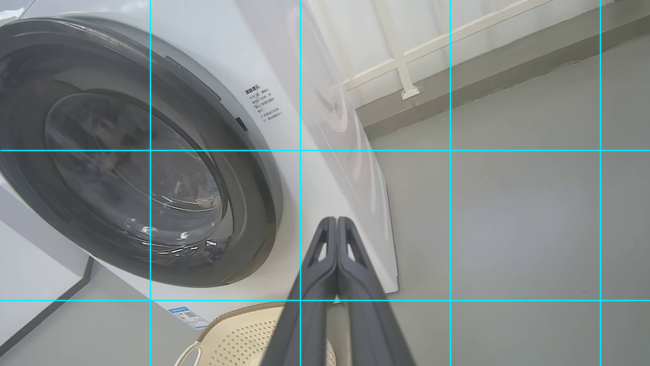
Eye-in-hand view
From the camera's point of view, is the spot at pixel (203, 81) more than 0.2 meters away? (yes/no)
Yes.
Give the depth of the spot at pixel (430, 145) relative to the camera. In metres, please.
0.991 meters.
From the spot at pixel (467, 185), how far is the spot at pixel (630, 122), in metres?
0.413 meters.
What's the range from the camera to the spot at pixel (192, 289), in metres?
0.627 meters.
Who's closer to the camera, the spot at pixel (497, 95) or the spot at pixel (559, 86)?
The spot at pixel (559, 86).
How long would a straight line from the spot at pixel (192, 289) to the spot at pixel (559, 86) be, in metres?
1.258 meters.
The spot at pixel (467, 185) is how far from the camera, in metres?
0.748 meters.
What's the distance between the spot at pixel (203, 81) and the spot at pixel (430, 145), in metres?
0.831 meters.
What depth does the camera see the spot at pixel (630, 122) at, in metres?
0.650 meters.
